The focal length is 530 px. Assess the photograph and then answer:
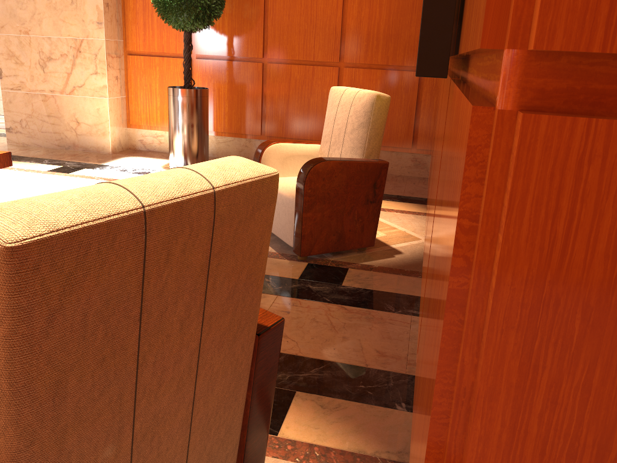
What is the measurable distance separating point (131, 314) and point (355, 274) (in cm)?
225

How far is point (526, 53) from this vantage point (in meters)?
0.45

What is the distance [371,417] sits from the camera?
5.88 ft

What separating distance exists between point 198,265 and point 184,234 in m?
0.08

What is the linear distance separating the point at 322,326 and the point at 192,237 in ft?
5.31

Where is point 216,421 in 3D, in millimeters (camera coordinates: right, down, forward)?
(-192, 439, 1111)

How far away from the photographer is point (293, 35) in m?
5.38

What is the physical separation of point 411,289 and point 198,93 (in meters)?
3.15

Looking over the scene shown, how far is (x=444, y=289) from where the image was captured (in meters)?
0.58

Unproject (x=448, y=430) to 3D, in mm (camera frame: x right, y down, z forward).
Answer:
(151, 237, 574)

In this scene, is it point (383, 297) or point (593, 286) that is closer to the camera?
point (593, 286)

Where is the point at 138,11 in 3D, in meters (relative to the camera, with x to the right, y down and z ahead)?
(-1.81, -2.11, 5.68)

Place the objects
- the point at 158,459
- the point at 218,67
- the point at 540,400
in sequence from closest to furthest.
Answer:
the point at 540,400, the point at 158,459, the point at 218,67

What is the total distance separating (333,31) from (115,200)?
16.1 feet

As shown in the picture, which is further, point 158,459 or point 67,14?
point 67,14

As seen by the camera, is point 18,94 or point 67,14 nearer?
point 67,14

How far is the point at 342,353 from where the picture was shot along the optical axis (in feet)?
7.11

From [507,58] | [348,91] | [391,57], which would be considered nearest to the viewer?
[507,58]

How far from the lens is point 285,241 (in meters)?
3.23

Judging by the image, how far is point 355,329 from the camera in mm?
2365

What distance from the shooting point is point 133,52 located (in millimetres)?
5828

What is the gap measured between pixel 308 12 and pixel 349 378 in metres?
4.18

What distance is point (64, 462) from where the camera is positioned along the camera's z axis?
77cm
